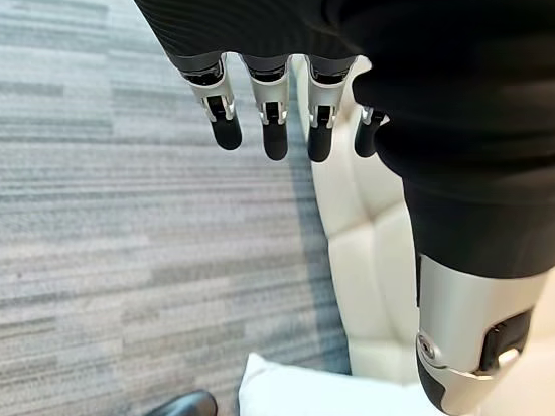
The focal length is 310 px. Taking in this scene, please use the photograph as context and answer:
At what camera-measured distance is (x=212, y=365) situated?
55.2 centimetres

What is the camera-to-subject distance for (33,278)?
20.61 inches

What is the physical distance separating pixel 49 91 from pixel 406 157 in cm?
76.3

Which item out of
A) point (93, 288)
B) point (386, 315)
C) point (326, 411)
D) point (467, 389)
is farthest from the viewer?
point (93, 288)

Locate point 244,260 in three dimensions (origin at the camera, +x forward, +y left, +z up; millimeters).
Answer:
(624, 64, -105)

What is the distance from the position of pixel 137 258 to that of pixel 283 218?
0.289 meters

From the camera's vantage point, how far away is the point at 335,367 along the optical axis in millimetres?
609

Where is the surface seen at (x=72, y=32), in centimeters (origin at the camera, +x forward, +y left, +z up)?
(68.1, 41.8, 35.8)

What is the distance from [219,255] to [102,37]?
1.716ft

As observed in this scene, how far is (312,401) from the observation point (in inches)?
15.95

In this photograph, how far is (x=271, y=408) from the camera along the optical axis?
0.463m

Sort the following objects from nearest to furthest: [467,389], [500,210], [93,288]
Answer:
[500,210] → [467,389] → [93,288]

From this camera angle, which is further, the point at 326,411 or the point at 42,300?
the point at 42,300

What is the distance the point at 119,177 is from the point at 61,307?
239 mm

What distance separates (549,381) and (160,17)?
43.5 cm

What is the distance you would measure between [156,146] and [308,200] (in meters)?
0.335

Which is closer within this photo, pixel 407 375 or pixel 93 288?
pixel 407 375

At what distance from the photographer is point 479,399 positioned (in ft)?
0.227

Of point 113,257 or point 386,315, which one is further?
point 113,257

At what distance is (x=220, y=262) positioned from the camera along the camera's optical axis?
0.611m

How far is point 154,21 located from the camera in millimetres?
84

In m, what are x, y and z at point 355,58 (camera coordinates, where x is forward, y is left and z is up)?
(0.117, -0.029, 0.055)

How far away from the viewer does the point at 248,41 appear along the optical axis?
8.4 centimetres
